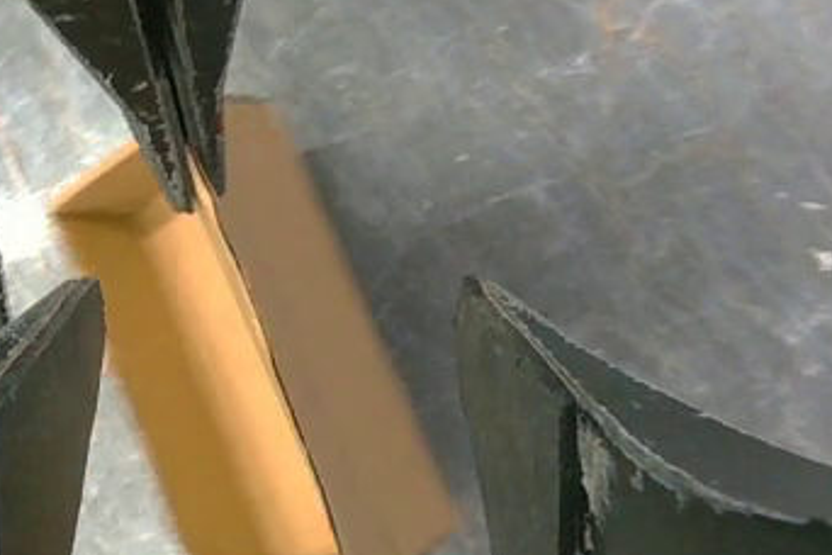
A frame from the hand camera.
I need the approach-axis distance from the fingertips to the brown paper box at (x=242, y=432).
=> roughly 3.8 inches
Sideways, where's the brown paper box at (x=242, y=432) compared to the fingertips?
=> left by 0.7 inches
